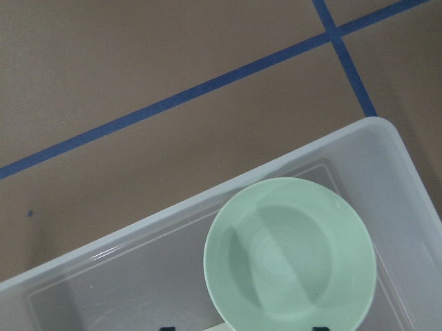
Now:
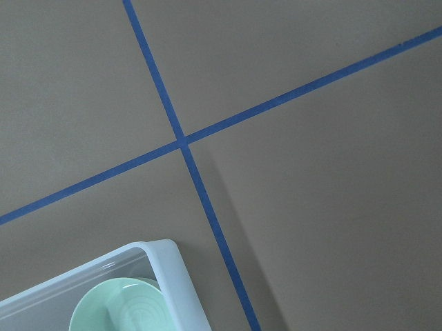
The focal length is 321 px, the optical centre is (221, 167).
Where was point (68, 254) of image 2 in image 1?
[183, 180]
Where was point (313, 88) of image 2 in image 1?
out of view
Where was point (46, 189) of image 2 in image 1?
[149, 96]
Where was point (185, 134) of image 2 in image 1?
[336, 25]
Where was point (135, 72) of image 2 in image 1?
out of view
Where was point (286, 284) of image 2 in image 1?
out of view
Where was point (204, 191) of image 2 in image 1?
[365, 95]
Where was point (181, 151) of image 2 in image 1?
[333, 45]
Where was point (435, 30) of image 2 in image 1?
out of view
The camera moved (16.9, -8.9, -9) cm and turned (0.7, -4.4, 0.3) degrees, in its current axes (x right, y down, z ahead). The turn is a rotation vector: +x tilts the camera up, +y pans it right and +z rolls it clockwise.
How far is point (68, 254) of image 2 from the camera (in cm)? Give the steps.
Same point in image 1: (183, 180)
Lens distortion: small
With the camera's turn undone = (183, 180) rotated by (-0.7, 4.4, -0.3) degrees = (208, 184)
Disparity in x = 208 - 68 = 140 px
Pixels from centre = 208 - 221 = -13 px
Depth = (focal length * move right - pixels from centre * move ahead) / disparity = (321 * 16.9 - (-13) * (-9)) / 140 = (5424.9 - 117) / 140 = 5307.9 / 140 = 37.9 cm
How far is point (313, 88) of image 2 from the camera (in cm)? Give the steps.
Same point in image 1: out of view, so can't triangulate
Depth by eye: about 36.2 cm
